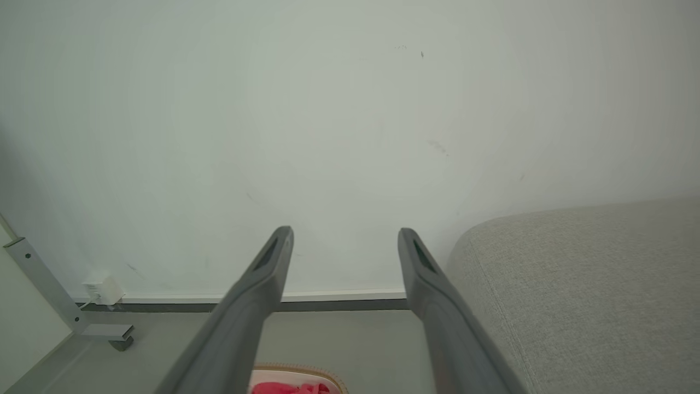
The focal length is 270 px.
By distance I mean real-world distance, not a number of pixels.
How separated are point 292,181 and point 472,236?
0.390 meters

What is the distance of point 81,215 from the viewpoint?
0.746 m

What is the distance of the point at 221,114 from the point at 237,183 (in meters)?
0.154

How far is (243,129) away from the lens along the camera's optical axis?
56.2 centimetres

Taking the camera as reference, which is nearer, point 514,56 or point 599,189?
point 514,56

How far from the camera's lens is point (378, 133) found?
0.528 metres

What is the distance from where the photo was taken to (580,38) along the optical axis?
0.408 m

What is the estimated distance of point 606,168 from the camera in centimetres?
49.5

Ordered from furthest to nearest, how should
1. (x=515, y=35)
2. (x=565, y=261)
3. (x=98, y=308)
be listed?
(x=98, y=308), (x=515, y=35), (x=565, y=261)

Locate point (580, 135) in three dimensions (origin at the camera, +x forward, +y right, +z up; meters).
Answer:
(0.475, 0.438, 0.152)

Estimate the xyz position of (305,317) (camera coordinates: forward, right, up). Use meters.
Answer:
(0.765, -0.122, -0.290)

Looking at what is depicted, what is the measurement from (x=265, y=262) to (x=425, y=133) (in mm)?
497

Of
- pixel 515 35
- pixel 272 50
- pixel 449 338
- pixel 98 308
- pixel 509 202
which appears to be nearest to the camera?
pixel 449 338

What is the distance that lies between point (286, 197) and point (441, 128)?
1.203ft

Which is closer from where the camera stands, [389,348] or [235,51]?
[235,51]

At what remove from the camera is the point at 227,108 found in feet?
1.788

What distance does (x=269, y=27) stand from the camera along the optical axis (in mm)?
467

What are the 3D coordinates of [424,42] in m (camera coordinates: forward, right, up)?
(0.447, 0.132, 0.299)

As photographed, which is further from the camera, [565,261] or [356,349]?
[356,349]

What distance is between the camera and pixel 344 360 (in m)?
0.626

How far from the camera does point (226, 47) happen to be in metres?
0.491

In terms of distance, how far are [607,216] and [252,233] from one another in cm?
69.4

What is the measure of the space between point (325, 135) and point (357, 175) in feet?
0.348
